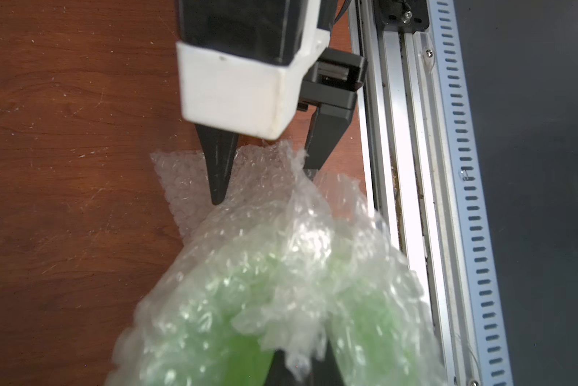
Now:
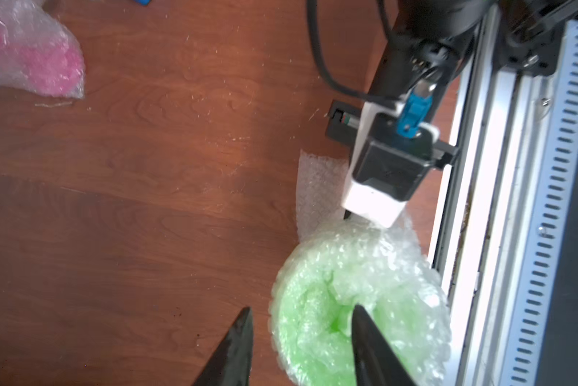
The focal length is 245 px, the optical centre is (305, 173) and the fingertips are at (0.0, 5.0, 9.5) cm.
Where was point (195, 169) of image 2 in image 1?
[17, 214]
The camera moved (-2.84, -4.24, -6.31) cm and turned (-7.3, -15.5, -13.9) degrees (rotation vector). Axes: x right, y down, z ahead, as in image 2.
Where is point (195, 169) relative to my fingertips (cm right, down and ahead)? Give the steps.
Match in image 1: (17, 214)
Lens distortion: small
Corrected for the turn = (17, 214) rotated by (7.3, 15.5, 13.9) degrees = (140, 129)
Disparity in x = 140 - 195 = -55 px
Pixels from centre = 140 - 305 = -165 px
Depth = (focal length × move right - pixels from centre × move ahead) / disparity = (245 × (-2.84) - (-165) × (-6.31)) / (-55) = (-695.8 - 1041.15) / (-55) = -1736.95 / (-55) = 31.6 cm
Right of the camera = (x - centre x) × depth / focal length = (195 - 305) × 31.6 / 245 = -14.2 cm
Down from the camera = (y - centre y) × depth / focal length = (169 - 173) × 31.6 / 245 = -0.5 cm
From the fingertips = (right, down, depth) - fingertips = (-14.2, -0.5, 31.6) - (0.0, 5.0, 9.5) = (-14.2, -5.5, 22.1) cm
Would closing now pinch that exact spot? no
